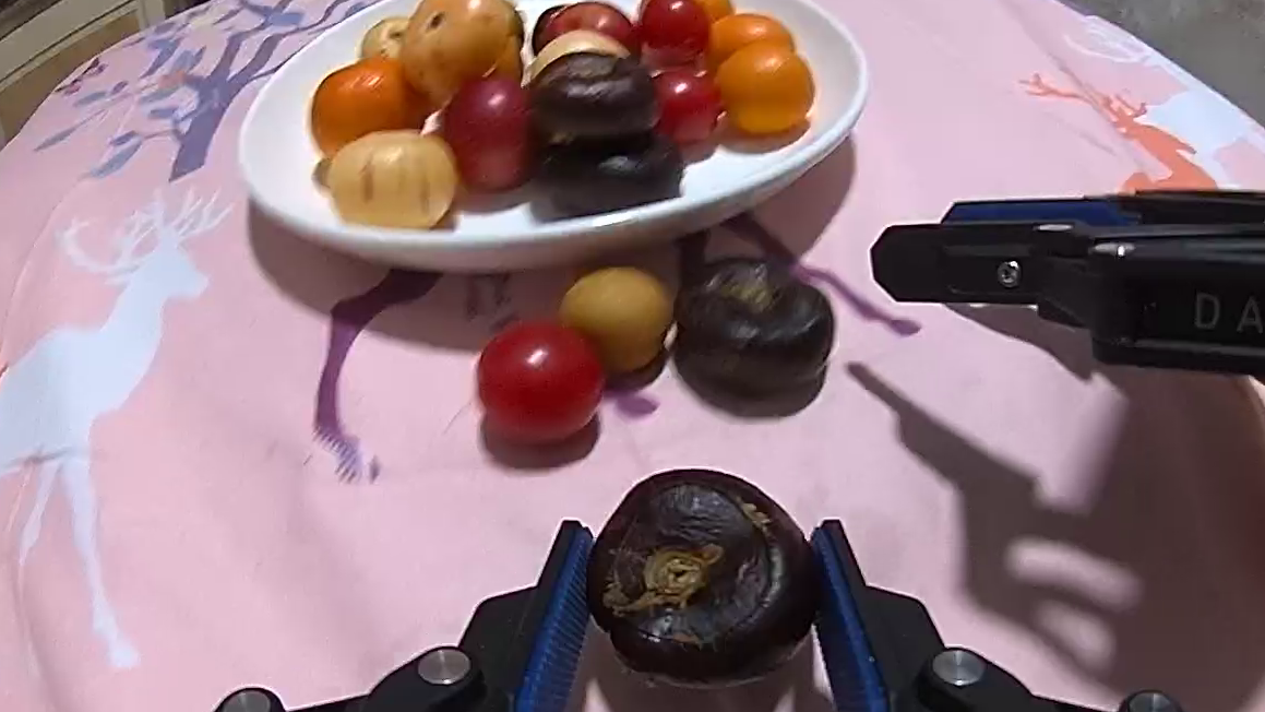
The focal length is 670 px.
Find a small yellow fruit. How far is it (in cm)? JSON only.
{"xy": [616, 316], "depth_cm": 16.9}
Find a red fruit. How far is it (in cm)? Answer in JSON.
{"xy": [537, 381], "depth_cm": 14.9}
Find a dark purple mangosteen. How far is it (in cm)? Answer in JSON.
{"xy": [699, 589], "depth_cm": 10.5}
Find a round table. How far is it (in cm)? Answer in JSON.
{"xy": [1090, 95], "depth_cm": 31.3}
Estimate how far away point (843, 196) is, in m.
0.238
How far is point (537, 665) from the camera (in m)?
0.078
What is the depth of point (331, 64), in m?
0.260
